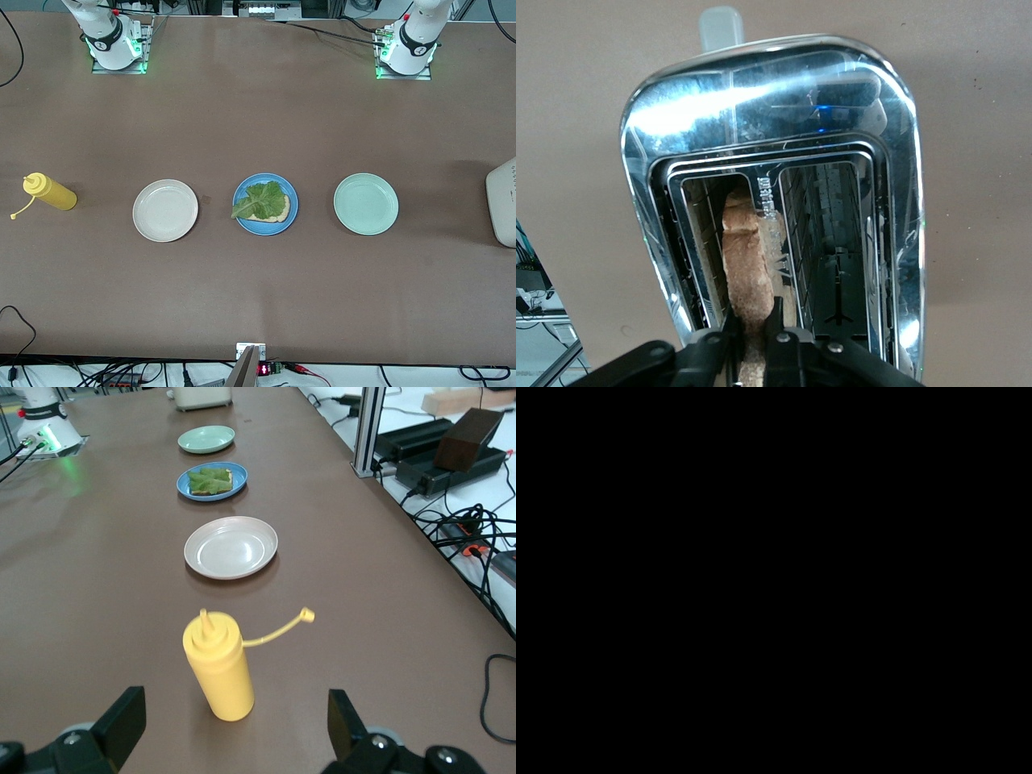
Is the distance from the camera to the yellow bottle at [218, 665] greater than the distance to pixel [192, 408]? no
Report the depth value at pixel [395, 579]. roughly 575 millimeters
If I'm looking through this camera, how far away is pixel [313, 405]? roughly 1364 millimeters
